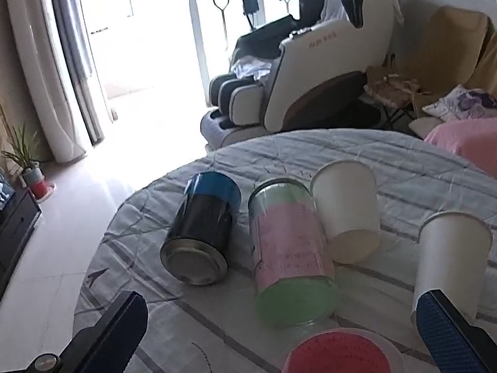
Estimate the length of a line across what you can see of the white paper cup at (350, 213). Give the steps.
Actual size ≈ 10.1 cm
Edges: (336, 161), (364, 259)
Size in pixels = √((364 - 336)² + (259 - 161)²) = 102 px
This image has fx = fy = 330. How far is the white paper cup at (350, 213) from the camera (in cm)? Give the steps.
Depth = focal length × actual size / size in pixels = 330 × 10.1 / 102 = 32.7 cm
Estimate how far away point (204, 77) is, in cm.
265.3
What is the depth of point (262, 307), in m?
0.237
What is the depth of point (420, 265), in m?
0.242
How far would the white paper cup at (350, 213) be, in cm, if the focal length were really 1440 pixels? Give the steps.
Depth = focal length × actual size / size in pixels = 1440 × 10.1 / 102 = 142.6 cm
